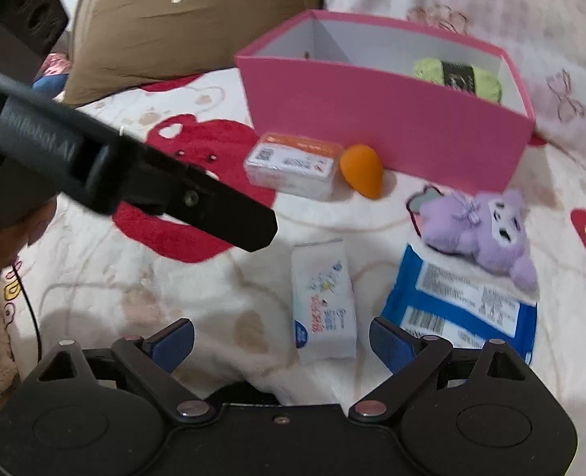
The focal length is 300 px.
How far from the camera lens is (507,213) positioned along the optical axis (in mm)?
208

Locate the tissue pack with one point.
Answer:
(321, 298)

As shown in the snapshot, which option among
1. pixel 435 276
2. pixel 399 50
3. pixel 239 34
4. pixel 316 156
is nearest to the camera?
pixel 435 276

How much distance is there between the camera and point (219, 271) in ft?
0.804

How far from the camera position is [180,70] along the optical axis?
1.556ft

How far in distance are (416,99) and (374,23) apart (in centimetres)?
21.3

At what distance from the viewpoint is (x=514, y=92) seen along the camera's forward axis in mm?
227

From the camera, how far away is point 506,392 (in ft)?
0.173

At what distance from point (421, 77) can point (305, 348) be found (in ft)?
1.110

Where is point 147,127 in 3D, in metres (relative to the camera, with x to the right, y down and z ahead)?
(-0.224, -0.174, 0.407)

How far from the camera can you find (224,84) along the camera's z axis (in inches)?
17.21

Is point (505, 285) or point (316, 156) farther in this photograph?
point (316, 156)

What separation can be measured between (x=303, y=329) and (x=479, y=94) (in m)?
0.334

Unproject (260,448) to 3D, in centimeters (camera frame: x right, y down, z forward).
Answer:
(-0.6, 3.9, 4.5)

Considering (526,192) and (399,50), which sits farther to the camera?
(399,50)

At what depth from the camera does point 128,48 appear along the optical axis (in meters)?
0.458

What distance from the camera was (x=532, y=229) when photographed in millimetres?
230

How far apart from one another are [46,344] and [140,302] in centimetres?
11.6
